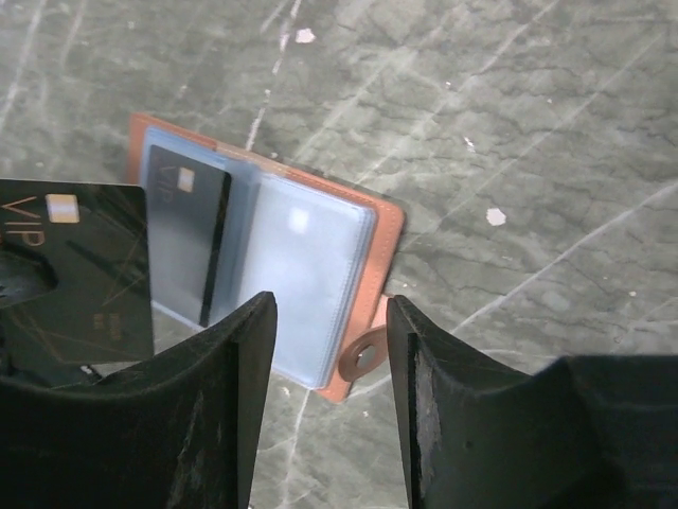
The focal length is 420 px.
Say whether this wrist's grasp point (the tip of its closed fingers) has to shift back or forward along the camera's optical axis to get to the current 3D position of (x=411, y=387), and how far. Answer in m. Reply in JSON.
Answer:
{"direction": "back", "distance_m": 0.053}

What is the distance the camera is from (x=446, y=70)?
6.30 inches

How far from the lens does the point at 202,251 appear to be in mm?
211

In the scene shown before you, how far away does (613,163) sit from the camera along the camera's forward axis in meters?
0.144

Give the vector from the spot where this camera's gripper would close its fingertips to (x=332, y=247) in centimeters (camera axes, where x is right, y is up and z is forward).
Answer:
(-0.3, 1.9, 3.4)

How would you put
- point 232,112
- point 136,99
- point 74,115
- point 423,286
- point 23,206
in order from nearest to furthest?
point 23,206 → point 423,286 → point 232,112 → point 136,99 → point 74,115

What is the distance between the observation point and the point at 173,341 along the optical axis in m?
0.254

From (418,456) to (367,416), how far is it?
0.124m

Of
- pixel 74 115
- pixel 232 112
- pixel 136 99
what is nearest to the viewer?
pixel 232 112

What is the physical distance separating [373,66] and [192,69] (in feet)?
0.318

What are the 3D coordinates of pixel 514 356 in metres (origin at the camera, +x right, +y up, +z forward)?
(0.069, -0.043, 0.171)

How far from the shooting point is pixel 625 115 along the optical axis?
0.140 metres

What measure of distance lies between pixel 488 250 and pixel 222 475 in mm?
124

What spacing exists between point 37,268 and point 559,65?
0.663 ft

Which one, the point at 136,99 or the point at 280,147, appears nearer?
the point at 280,147

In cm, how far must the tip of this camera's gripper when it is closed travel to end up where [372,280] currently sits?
3.7

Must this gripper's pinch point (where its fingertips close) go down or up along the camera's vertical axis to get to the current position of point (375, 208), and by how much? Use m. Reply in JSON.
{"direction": "up", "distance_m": 0.035}

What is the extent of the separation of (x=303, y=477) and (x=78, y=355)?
0.135 metres

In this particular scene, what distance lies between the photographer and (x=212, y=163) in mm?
198

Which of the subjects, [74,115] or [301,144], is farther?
[74,115]

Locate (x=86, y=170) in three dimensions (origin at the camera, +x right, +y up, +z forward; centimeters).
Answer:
(-16.1, 5.0, 25.4)

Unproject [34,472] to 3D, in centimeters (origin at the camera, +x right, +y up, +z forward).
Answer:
(-3.2, -2.2, 4.2)

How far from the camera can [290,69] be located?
18.6cm

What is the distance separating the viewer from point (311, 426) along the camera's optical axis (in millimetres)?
223

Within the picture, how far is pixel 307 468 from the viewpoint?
0.230 metres

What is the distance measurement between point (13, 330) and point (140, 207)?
6.9 cm
